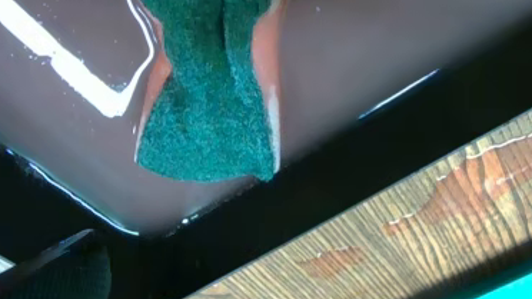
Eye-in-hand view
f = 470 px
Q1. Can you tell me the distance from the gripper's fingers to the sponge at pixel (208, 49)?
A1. 7.1cm

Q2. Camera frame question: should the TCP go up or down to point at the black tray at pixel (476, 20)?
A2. Up

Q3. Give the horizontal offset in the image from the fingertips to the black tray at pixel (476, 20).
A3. Right by 5.5cm

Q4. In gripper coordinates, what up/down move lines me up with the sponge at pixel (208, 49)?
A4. Up by 2.4cm

